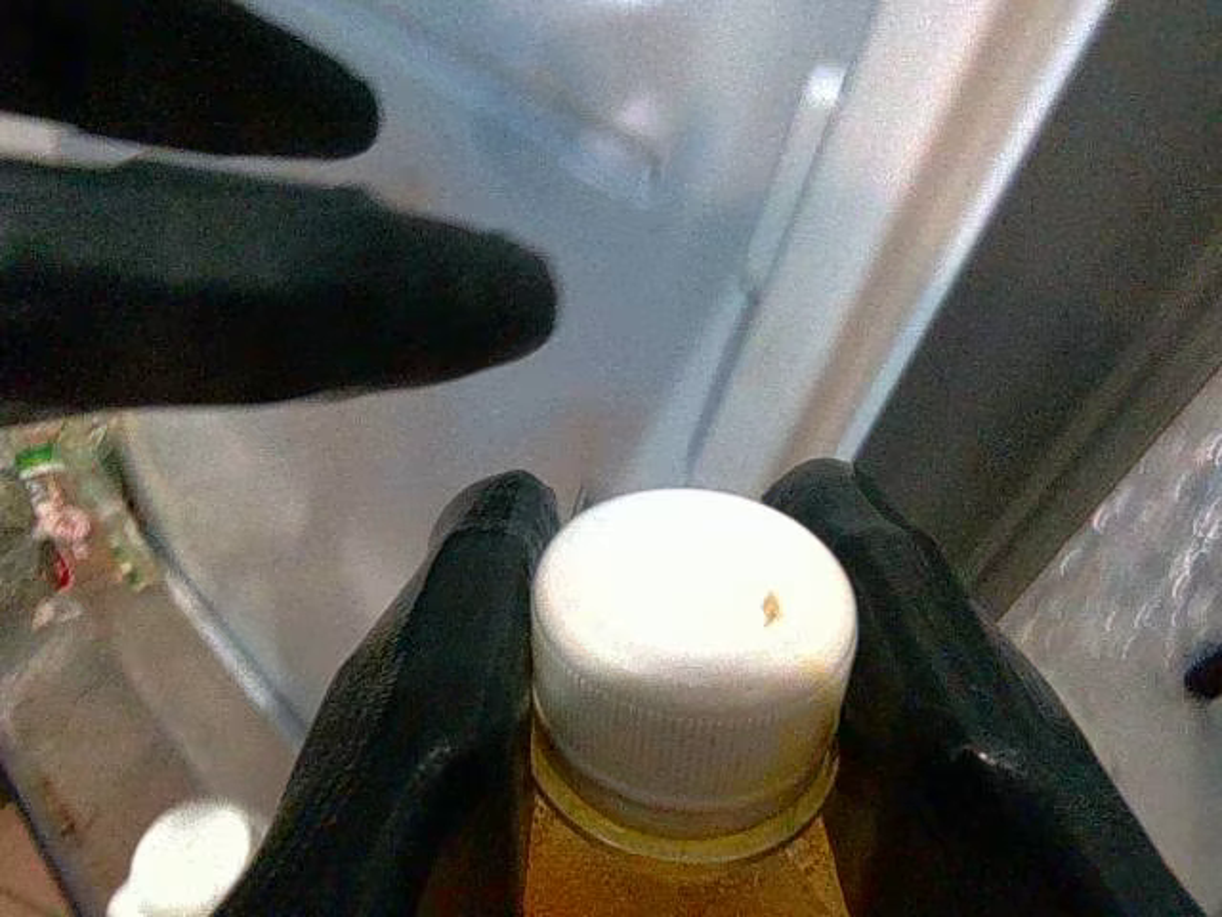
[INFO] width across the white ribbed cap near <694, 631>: 26 mm
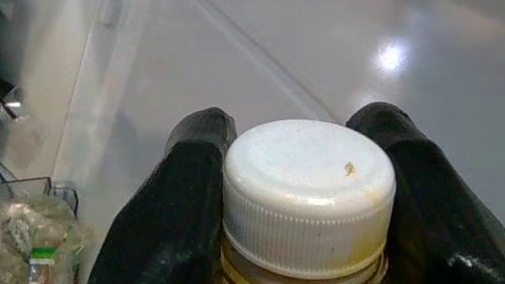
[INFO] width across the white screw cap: 26 mm
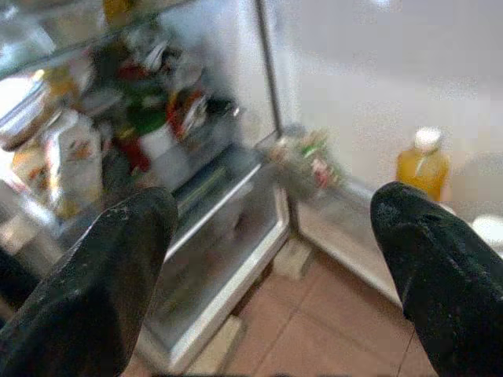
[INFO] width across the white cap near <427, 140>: 30 mm
